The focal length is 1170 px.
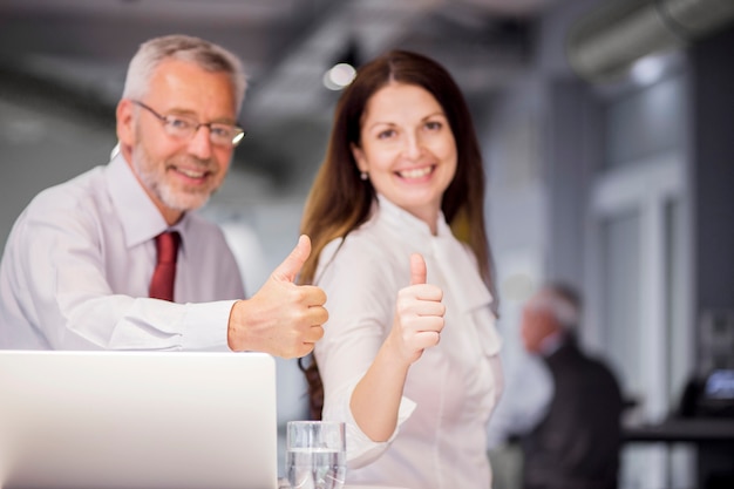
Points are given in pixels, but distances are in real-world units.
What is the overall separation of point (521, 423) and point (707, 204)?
1.76 m

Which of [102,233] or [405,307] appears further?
[102,233]

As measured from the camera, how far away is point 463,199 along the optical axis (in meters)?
2.89

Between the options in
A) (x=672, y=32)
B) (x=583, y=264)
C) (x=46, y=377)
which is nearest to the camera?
(x=46, y=377)

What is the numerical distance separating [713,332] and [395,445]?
480cm

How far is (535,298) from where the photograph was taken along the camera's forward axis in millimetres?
7148

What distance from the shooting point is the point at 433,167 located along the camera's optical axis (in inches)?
108

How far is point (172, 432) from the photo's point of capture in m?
1.86

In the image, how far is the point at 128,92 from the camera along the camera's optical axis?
277 cm

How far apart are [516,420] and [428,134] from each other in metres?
4.50

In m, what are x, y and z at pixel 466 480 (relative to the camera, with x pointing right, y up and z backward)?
(0.22, -0.53, -2.66)

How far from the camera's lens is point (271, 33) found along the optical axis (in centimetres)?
360

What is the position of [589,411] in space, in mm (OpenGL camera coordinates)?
(1127, -845, -5945)

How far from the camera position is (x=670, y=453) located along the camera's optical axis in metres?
7.42

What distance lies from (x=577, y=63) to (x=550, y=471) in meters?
2.85

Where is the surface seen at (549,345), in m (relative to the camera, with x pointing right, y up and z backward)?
(1.08, -0.60, -6.97)

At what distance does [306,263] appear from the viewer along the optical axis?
271 cm

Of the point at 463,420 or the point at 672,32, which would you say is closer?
the point at 463,420

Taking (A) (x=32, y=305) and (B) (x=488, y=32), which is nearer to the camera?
(A) (x=32, y=305)

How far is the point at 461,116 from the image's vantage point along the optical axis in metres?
2.81

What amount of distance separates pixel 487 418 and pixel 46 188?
1.15 m

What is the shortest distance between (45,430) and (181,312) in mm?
509

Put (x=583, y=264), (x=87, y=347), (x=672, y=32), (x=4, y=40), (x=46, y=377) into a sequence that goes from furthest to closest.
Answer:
(x=583, y=264) > (x=672, y=32) > (x=4, y=40) > (x=87, y=347) > (x=46, y=377)
